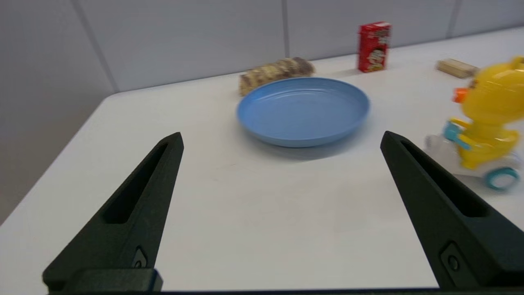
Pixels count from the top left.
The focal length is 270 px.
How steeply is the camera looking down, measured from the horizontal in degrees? 35
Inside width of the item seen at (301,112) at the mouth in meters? 0.191
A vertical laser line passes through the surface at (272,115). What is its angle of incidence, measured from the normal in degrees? 1
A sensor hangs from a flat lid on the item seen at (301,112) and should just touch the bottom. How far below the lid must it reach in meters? 0.020
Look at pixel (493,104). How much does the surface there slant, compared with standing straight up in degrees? 2
